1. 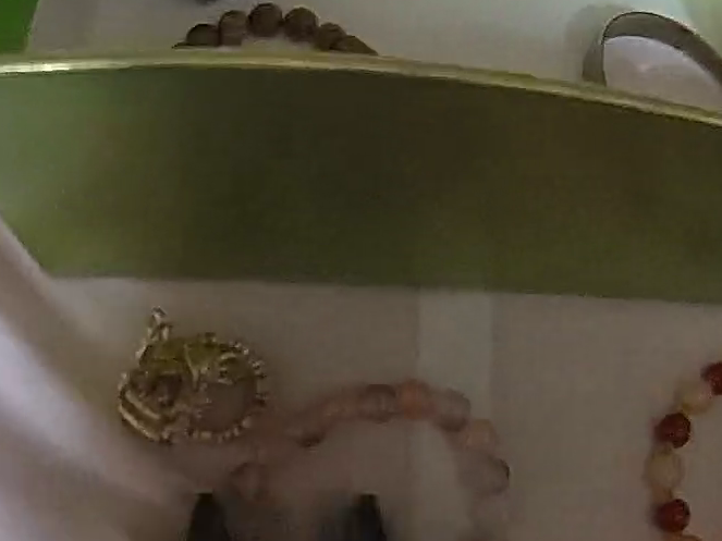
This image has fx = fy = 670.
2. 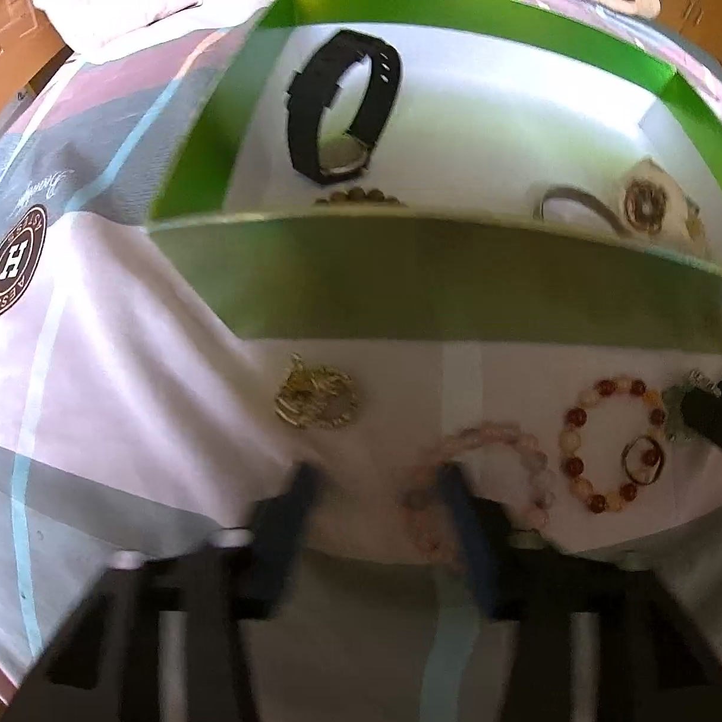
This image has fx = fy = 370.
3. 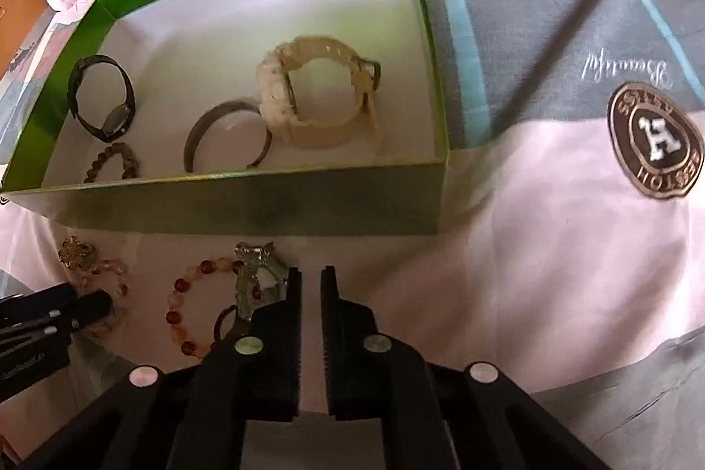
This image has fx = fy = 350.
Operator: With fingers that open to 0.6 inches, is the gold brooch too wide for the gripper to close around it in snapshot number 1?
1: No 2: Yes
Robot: 2: Yes
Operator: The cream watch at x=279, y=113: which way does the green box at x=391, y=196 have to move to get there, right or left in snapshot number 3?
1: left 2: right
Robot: 1: left
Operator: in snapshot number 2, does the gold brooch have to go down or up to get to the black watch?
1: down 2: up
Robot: 2: up
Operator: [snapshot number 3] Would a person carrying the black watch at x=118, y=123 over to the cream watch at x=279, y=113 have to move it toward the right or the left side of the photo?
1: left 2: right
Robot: 2: right
